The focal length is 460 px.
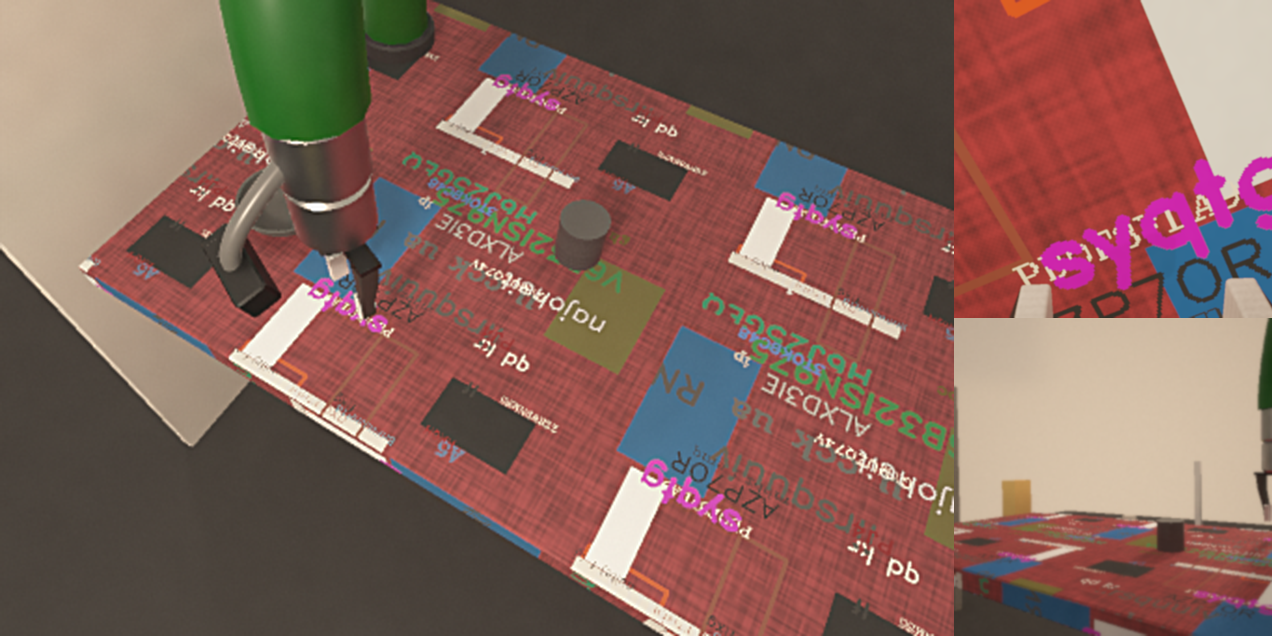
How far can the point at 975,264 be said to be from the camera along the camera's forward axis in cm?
14.2

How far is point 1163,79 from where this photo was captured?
124 millimetres

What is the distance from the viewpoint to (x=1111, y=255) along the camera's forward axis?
142 millimetres

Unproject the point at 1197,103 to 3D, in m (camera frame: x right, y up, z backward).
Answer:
(0.023, 0.015, -0.127)

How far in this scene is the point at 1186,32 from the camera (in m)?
0.120

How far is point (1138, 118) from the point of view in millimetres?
127

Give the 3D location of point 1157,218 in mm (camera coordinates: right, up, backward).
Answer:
(13, -18, -138)

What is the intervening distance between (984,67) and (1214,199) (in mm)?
75

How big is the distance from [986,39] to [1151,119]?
4.9 centimetres

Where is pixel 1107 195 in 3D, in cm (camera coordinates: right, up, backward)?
(-0.2, -1.1, -13.5)

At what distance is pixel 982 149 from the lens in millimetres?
129

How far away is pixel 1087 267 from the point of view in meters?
0.143

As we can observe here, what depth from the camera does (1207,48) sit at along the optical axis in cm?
12.2

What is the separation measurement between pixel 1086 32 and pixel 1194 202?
5.8cm

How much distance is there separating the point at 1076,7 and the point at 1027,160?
0.044 m

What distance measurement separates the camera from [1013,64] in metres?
0.121
